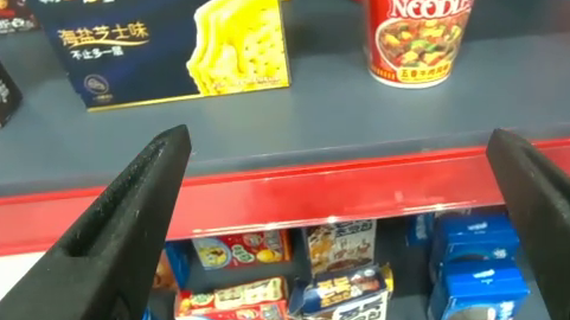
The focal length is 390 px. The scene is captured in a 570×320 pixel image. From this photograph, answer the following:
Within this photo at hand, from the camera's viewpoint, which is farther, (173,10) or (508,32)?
(508,32)

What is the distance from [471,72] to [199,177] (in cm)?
21.7

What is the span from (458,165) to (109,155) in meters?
0.222

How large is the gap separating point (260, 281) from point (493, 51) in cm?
40.1

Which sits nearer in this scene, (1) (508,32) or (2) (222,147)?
(2) (222,147)

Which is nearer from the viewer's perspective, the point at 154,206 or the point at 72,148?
the point at 154,206

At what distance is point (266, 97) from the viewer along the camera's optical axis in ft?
0.946

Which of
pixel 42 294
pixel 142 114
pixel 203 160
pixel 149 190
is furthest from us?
pixel 142 114

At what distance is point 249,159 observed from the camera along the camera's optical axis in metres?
0.242

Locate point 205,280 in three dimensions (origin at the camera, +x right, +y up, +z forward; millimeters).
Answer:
(-124, -190, 618)

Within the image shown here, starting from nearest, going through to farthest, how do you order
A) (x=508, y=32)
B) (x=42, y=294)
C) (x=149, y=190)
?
(x=42, y=294) < (x=149, y=190) < (x=508, y=32)

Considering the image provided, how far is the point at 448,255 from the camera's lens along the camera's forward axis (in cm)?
50.8

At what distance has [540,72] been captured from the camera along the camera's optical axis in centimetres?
28.6

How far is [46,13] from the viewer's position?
24.9cm

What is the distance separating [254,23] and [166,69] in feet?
0.230

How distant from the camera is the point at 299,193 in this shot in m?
0.241

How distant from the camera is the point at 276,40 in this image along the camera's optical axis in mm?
269

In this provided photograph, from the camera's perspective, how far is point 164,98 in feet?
0.959

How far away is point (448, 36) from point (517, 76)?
0.254 feet

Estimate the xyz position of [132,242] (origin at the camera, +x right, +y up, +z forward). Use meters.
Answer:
(-0.033, -0.018, 0.087)

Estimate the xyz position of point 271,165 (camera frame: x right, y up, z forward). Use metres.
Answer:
(-0.008, -0.003, 0.242)

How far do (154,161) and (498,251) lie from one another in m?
0.507

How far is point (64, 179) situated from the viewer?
249 mm
